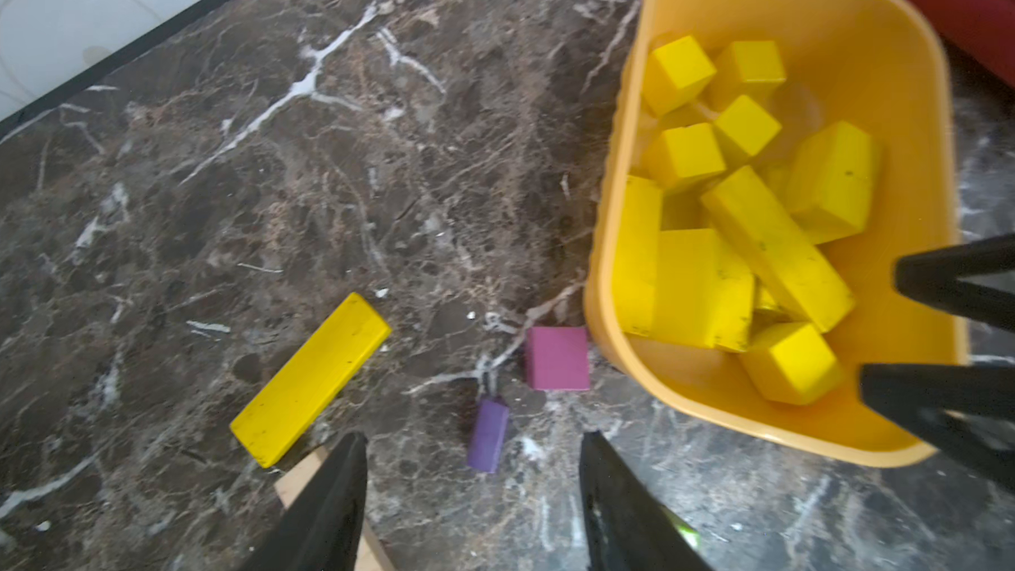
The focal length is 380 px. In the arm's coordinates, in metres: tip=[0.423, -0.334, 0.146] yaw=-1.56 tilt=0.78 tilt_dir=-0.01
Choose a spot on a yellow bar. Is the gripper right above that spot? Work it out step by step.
Yellow bar: at (306, 383)
Going straight down, the gripper lands at: (468, 404)
Error right in the picture ~ -0.087 m
Error up in the picture ~ 0.011 m
Picture right, in the arm's axes = (cos(yaw), sin(yaw)) = (cos(-1.56), sin(-1.56)) = (0.011, -1.000)
Picture up, in the arm's axes = (-sin(yaw), cos(yaw)) = (1.000, 0.011)
Move = error right * picture right + error up * picture up = -0.087 * (0.011, -1.000) + 0.011 * (1.000, 0.011) = (0.010, 0.087) m
Target = tip + move = (0.423, -0.334) + (0.010, 0.087) = (0.433, -0.247) m
Length of the move = sqrt(0.010**2 + 0.087**2) = 0.088 m
Lined up (within 0.02 m)? 0.088 >= 0.02, so no
